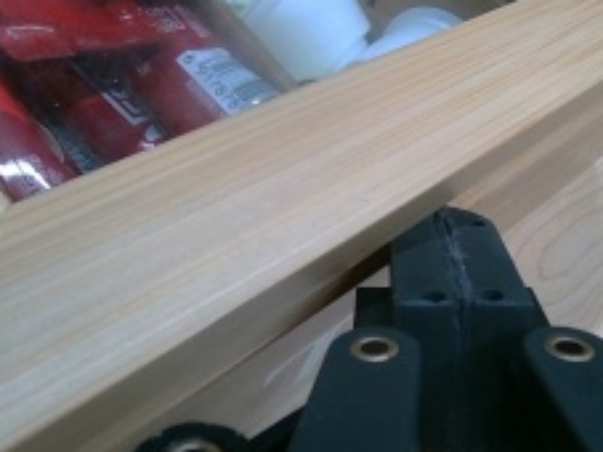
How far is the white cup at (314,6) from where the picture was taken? 0.166 meters
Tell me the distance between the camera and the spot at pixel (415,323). 0.077 meters
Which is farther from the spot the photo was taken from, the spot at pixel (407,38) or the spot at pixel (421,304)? the spot at pixel (407,38)
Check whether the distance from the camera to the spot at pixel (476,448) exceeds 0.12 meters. no
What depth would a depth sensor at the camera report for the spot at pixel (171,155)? 0.076 meters
